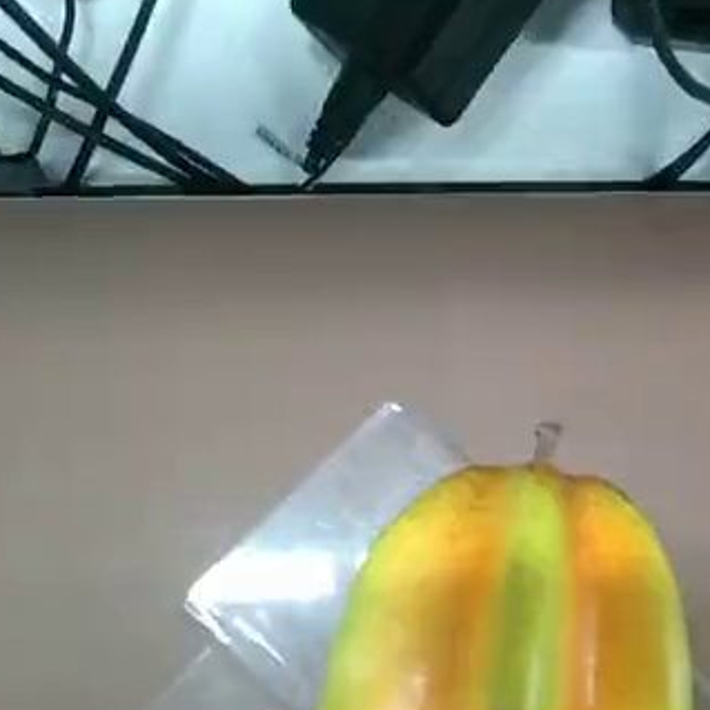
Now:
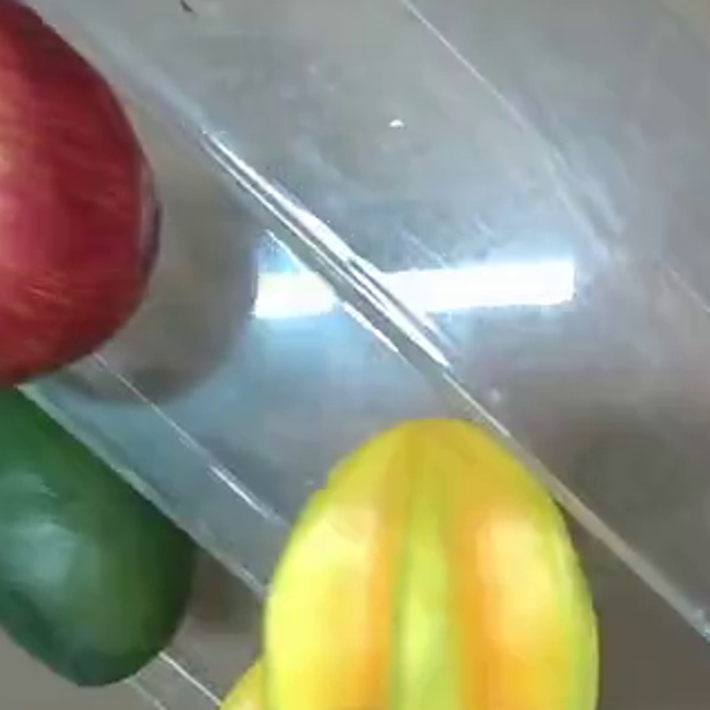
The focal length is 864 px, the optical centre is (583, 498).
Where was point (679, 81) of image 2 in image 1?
out of view
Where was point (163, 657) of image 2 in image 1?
out of view
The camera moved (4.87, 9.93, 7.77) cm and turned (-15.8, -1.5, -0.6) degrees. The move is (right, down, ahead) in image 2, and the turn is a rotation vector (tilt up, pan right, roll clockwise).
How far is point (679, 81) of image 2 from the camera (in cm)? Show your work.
In image 1: out of view, so can't triangulate
Depth ~ 29.2 cm
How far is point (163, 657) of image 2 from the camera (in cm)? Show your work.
In image 1: out of view, so can't triangulate
Depth ~ 31.8 cm
